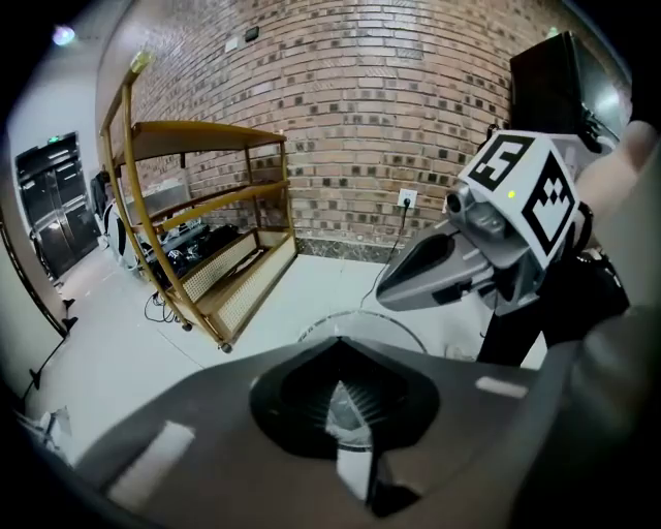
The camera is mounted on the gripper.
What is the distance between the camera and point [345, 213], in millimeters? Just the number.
824
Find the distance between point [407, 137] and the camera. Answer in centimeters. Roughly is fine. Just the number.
56
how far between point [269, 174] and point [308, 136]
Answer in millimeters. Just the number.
303
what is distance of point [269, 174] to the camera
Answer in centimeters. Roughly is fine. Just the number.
78
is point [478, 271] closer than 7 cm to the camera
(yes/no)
no
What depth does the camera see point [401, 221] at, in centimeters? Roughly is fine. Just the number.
78
